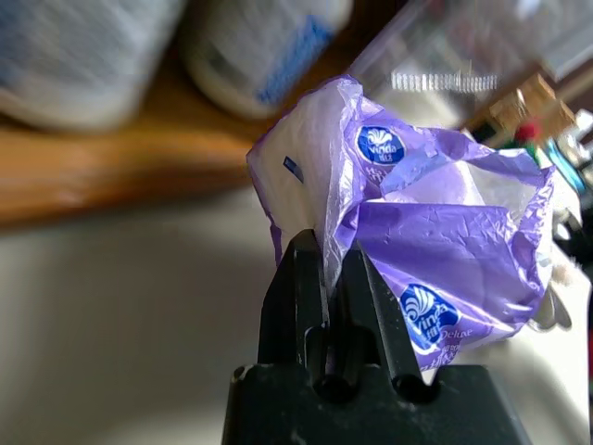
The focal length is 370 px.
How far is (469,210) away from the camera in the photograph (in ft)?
0.409

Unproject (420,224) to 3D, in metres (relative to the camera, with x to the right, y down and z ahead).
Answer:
(0.040, 0.000, 0.119)

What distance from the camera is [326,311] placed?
75mm

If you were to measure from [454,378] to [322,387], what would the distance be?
2.2 cm

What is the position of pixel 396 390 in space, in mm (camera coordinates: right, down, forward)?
(17, 29, 63)

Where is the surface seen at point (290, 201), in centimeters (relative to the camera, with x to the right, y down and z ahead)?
(-0.2, -0.7, 11.4)

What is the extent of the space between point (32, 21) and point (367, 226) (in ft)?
0.378

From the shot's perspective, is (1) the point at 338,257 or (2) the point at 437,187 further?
(2) the point at 437,187

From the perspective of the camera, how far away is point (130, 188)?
0.480 feet

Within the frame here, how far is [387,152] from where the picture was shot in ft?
0.422

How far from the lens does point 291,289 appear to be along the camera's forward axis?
0.078m

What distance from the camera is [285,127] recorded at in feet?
0.404

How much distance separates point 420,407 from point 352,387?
0.011 metres

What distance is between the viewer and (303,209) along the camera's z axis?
107mm

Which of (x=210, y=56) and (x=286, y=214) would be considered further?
(x=210, y=56)

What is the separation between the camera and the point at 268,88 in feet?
0.633

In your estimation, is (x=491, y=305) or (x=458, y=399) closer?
(x=458, y=399)

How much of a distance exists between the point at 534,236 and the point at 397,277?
61 mm

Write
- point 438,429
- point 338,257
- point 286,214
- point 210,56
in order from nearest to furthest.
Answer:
point 438,429
point 338,257
point 286,214
point 210,56

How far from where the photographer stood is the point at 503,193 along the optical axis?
13.9 centimetres

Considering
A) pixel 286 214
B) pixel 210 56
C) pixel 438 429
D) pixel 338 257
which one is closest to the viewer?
pixel 438 429

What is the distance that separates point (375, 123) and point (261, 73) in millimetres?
80
